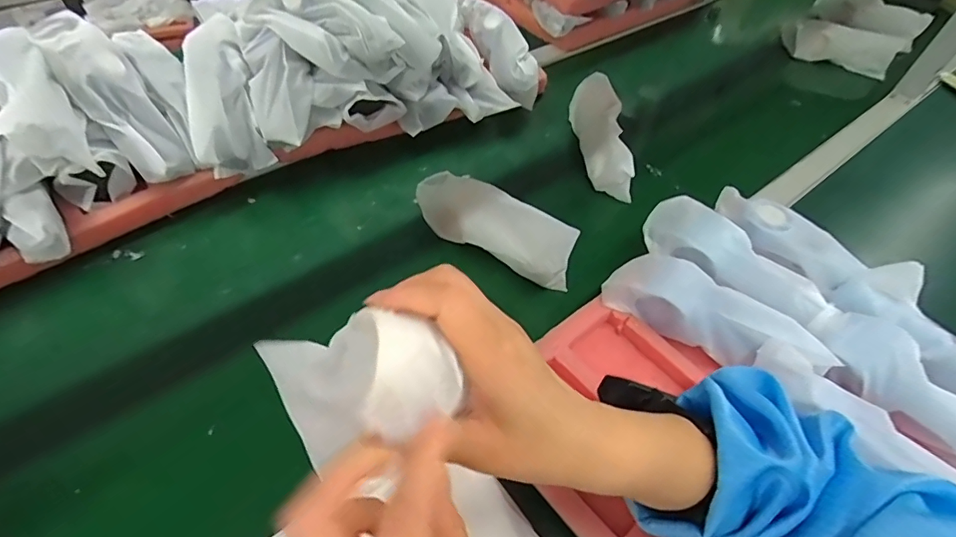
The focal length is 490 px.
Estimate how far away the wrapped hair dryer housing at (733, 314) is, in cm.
46.7
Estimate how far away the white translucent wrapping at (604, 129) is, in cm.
66.4
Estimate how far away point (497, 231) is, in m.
0.510
